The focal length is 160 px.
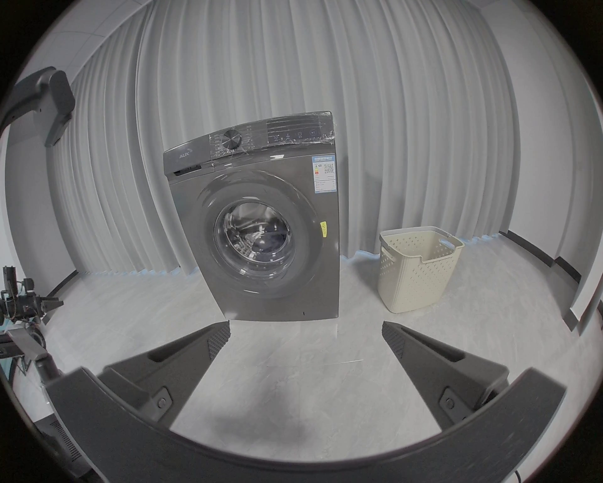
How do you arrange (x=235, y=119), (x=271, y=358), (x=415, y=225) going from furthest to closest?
(x=415, y=225) → (x=235, y=119) → (x=271, y=358)

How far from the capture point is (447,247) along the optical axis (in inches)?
26.85

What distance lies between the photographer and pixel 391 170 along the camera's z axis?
974mm

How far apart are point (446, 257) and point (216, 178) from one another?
3.149 feet

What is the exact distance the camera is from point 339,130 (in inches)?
33.72

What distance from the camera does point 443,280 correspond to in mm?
635

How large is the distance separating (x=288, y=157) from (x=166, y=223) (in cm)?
118.1

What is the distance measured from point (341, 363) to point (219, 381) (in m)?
0.508

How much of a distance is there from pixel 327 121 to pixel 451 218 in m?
1.377

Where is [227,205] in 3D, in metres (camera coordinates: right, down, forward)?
(-0.254, -0.118, 0.517)

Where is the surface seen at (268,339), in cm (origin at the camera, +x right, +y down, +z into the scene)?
(-15.9, 46.4, 68.9)

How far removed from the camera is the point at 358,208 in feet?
3.589

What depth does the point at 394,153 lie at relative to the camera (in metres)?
0.912

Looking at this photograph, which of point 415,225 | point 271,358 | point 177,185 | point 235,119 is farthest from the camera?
point 415,225

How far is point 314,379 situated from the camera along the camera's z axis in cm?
50.3

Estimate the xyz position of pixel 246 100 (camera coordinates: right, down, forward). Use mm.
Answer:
(-331, -832, 754)

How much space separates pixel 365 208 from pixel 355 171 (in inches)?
11.13

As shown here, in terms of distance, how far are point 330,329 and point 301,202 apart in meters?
0.594

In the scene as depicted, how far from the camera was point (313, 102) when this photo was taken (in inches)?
30.06

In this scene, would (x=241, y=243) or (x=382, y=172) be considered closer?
(x=241, y=243)

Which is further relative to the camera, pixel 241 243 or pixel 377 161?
pixel 377 161

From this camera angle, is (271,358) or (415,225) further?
(415,225)

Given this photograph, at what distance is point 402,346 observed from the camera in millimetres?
74
